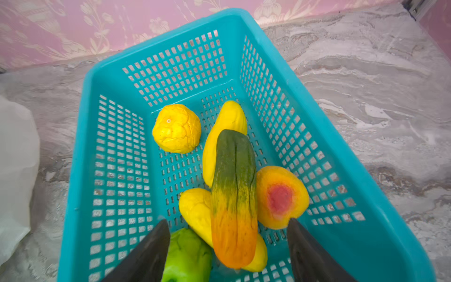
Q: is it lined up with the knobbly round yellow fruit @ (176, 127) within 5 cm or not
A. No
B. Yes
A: A
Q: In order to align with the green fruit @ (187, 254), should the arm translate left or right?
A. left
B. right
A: A
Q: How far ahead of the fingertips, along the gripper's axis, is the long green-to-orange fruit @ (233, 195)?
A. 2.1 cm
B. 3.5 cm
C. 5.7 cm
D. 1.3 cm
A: C
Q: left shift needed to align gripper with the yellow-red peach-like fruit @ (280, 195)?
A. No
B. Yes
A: A
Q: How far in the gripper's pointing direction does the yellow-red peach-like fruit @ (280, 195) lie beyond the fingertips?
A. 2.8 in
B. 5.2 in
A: A
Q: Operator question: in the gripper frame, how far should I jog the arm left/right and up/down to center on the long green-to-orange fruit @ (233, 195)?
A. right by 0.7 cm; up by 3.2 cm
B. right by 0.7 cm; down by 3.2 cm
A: B
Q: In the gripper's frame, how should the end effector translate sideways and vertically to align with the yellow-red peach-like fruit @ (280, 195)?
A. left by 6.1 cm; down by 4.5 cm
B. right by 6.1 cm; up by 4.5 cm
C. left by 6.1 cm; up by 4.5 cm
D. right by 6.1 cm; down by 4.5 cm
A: D
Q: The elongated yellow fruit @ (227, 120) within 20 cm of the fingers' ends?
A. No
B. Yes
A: B
